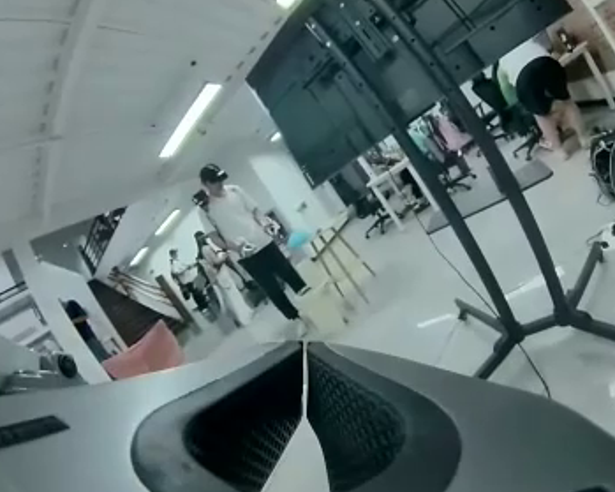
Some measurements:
Is the separation between point (487, 298) and the camera under 0.8 meters? True or false?
False.
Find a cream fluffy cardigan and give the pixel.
Not in this picture.
From the camera, how far is the screen stand at (443, 120)?
2.93 meters.
